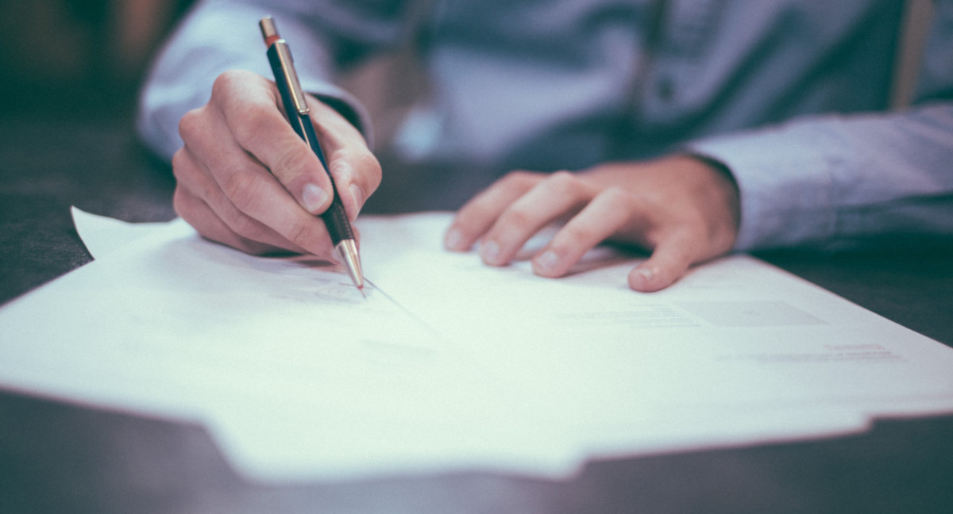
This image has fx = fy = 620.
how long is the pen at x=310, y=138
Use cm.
About 13.0 cm
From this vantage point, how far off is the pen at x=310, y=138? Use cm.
About 27.7 cm
